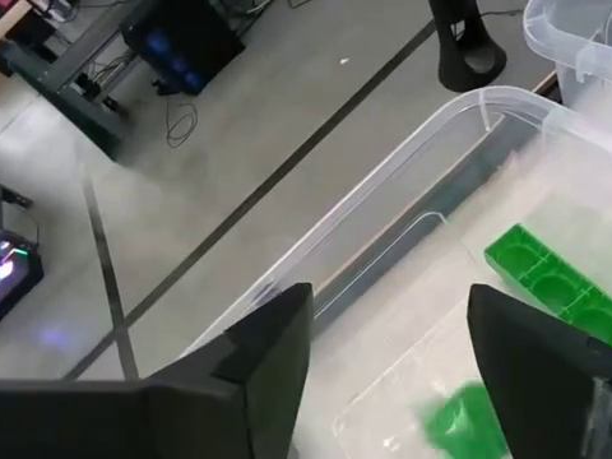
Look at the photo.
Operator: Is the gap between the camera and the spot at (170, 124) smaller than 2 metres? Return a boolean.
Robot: False
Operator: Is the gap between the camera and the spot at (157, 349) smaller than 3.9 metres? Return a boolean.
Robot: True
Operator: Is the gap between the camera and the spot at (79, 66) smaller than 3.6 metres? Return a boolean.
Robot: True
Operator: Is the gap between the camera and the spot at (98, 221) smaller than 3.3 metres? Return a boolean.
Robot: True
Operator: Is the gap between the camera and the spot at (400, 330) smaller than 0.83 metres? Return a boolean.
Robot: True
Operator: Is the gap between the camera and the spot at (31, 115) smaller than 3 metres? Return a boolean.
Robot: False
